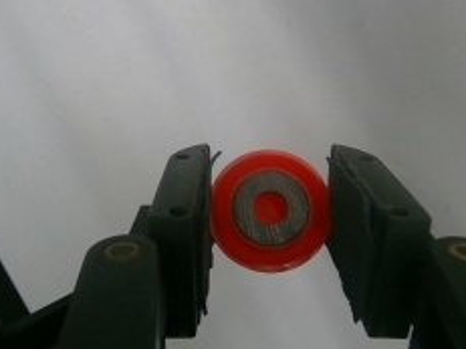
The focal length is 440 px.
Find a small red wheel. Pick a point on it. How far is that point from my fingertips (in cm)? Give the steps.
Where the fingertips would meet: at (269, 205), depth: about 11.2 cm
Small red wheel: at (269, 224), depth: about 9.2 cm
Forward = object depth - fingertip depth = 9.2 - 11.2 = -2.0 cm
Right of the fingertips: about -0.2 cm
Down from the fingertips: about 0.3 cm
Total distance = sqrt(forward^2 + right^2 + down^2) = sqrt((-2.0)^2 + (-0.2)^2 + 0.3^2) = 2.0 cm
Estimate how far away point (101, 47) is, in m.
0.18
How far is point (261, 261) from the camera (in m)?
0.09
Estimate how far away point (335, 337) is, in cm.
17.4
